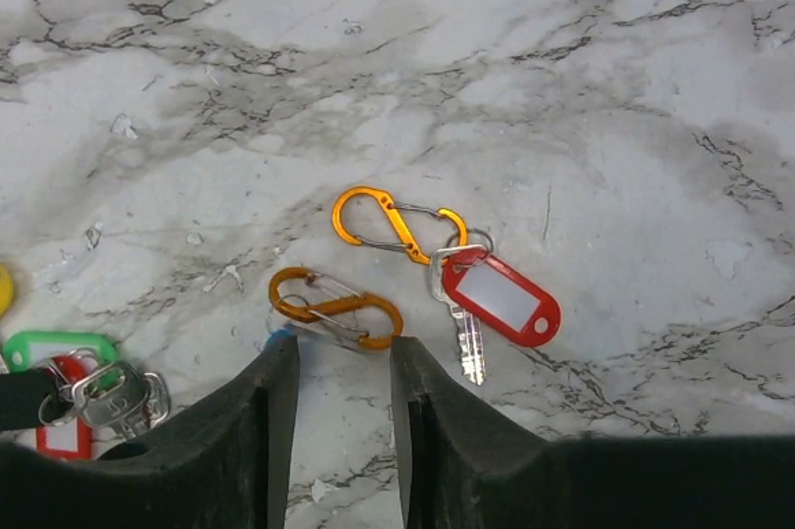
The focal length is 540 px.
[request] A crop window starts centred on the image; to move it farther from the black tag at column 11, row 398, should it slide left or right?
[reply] right
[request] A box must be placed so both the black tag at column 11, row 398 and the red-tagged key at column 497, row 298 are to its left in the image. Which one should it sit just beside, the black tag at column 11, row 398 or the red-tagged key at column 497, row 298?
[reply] the red-tagged key
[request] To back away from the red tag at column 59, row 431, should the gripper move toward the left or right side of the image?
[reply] right
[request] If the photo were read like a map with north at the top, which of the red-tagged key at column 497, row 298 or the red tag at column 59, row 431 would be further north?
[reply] the red-tagged key
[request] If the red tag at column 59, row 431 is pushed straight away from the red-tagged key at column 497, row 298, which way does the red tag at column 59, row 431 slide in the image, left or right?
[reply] left
